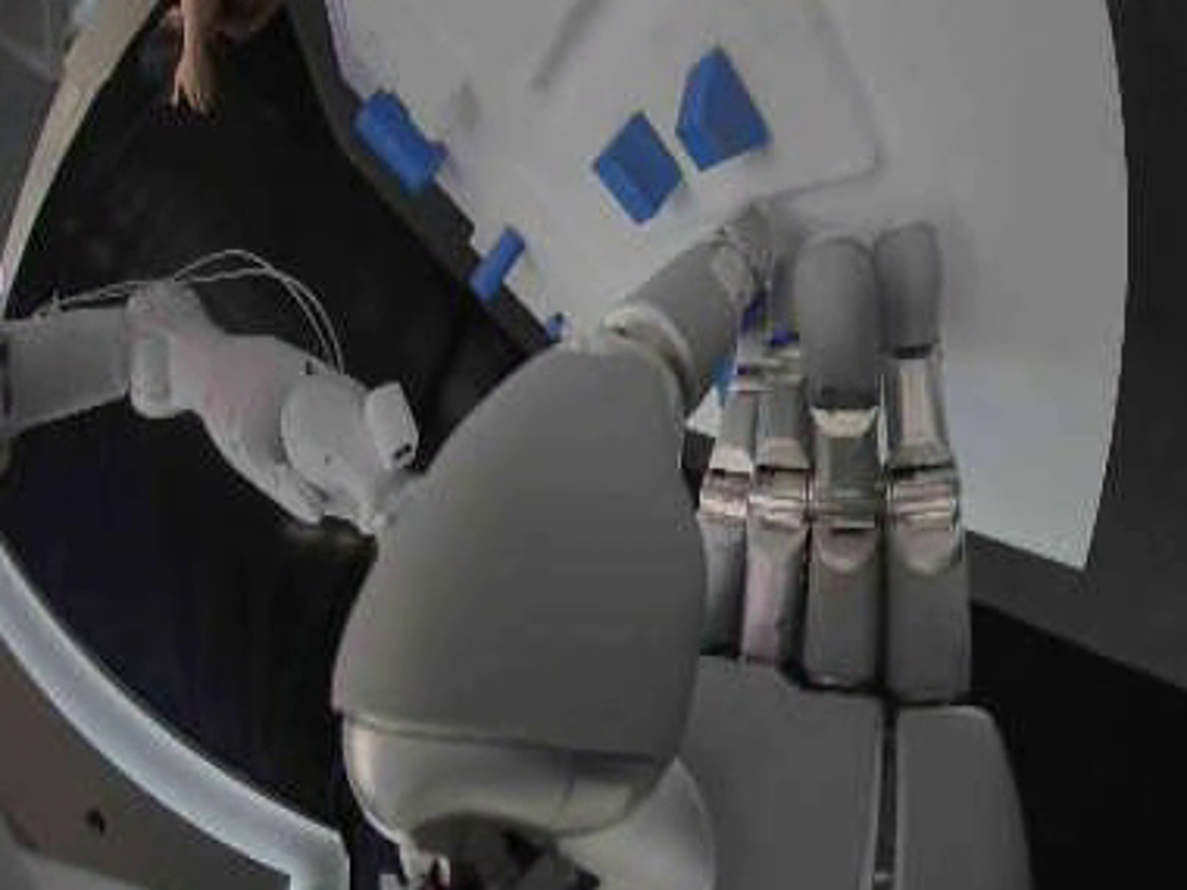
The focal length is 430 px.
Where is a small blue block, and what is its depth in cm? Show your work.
Location: (720, 123)
Edges: (691, 73), (736, 155)
Size in pixels = √((736 − 691)² + (155 − 73)²) = 94 px
Actual size ≈ 1.8 cm
Distance from the camera = focal length × actual size ÷ size in pixels = 430 × 1.8 ÷ 94 = 8.2 cm
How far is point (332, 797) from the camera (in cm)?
102.5
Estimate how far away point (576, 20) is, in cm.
10.1
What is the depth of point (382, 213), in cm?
61.8
